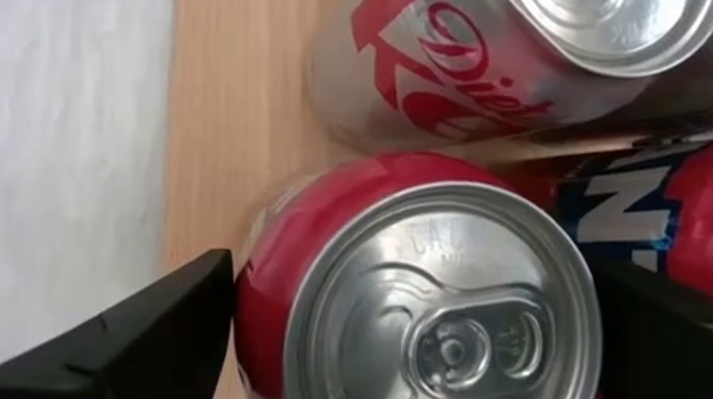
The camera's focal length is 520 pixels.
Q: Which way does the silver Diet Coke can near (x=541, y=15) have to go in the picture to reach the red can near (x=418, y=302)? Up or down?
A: down
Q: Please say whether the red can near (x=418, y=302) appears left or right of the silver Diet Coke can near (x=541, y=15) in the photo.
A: left
